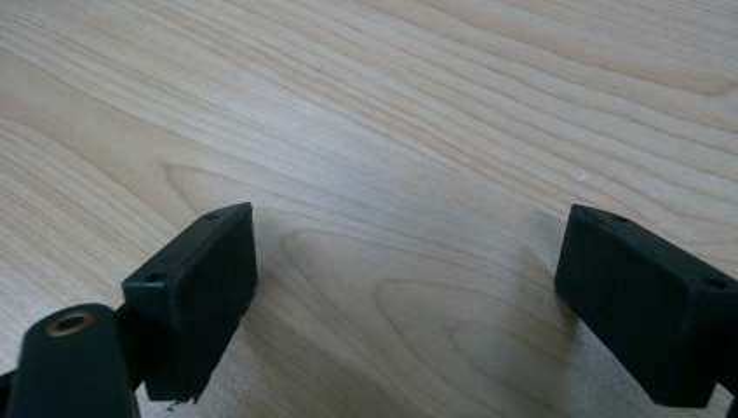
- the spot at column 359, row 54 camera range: 147 mm
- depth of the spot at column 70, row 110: 134 mm
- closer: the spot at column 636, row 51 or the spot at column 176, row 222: The spot at column 176, row 222
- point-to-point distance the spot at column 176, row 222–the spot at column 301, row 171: 41 mm
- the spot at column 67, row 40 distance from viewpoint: 150 mm
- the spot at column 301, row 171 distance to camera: 122 mm
